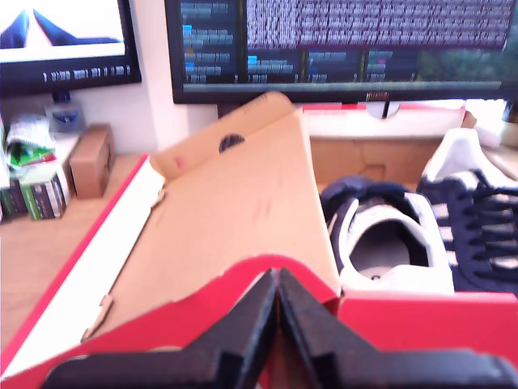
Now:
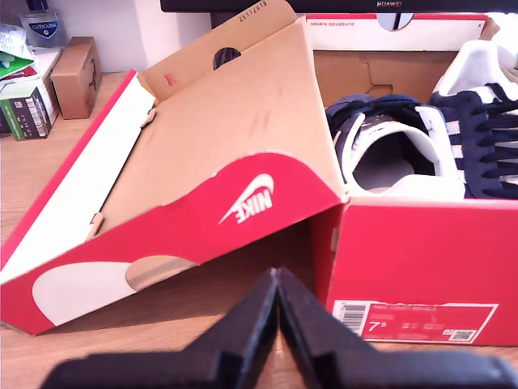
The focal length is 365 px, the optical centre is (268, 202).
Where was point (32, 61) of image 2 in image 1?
[54, 149]
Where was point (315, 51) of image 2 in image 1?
[311, 138]
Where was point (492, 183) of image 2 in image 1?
[482, 265]
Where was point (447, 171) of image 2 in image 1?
[437, 259]
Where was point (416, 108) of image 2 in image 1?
[405, 194]
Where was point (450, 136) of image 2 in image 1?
[439, 220]
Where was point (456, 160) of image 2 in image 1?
[446, 244]
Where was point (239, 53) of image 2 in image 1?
[242, 139]
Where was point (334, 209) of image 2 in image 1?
[331, 300]
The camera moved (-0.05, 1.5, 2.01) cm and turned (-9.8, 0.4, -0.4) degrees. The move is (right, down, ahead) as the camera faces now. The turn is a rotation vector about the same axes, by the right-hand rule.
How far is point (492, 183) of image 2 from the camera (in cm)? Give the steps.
Same point in image 1: (482, 265)
Lens distortion: small
Without the rotation = (482, 265) rotated by (9.8, -0.4, 0.4) degrees = (475, 203)
Disparity in y = 203 - 183 = 20 px
Pixels from centre = 203 - 202 = 1 px
Depth = (focal length * move down - pixels from centre * move ahead) / disparity = (365 * 1.5 - 1 * 2.01) / 20 = (547.5 - 2.01) / 20 = 545.49 / 20 = 27.3 cm
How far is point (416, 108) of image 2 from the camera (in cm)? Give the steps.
Same point in image 1: (405, 194)
Lens distortion: small
Without the rotation = (405, 194) rotated by (9.8, -0.4, 0.4) degrees = (405, 132)
Disparity in y = 132 - 108 = 24 px
Pixels from centre = 132 - 202 = -70 px
Depth = (focal length * move down - pixels from centre * move ahead) / disparity = (365 * 1.5 - (-70) * 2.01) / 24 = (547.5 - (-140.7)) / 24 = 688.2 / 24 = 28.7 cm
